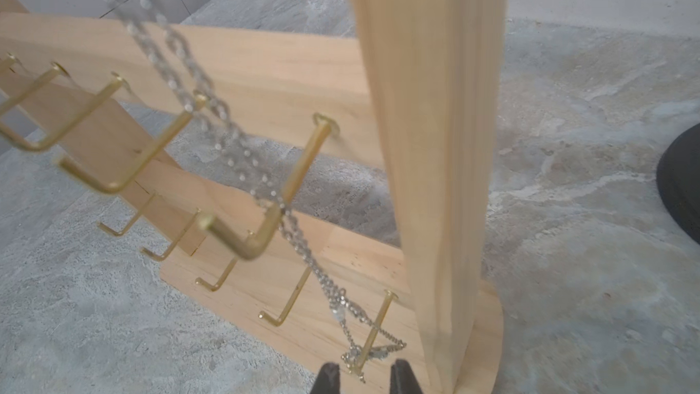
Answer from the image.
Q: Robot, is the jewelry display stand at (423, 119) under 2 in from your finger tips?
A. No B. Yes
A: A
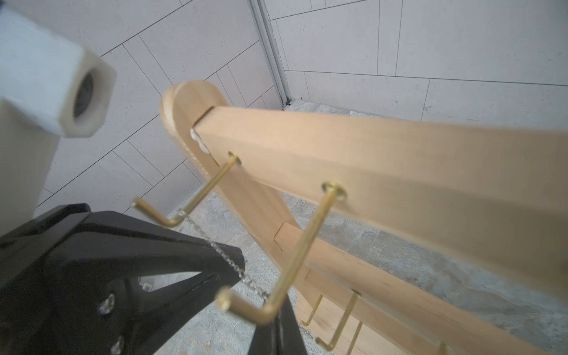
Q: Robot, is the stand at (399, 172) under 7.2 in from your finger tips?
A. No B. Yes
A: B
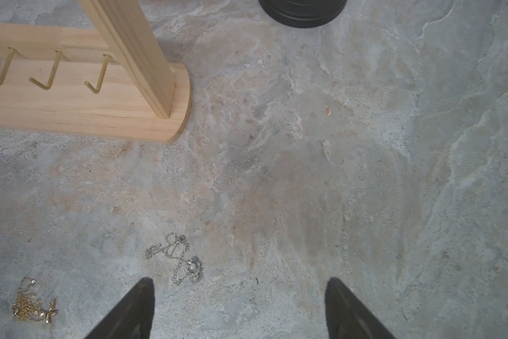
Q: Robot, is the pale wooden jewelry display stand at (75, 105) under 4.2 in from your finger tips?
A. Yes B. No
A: B
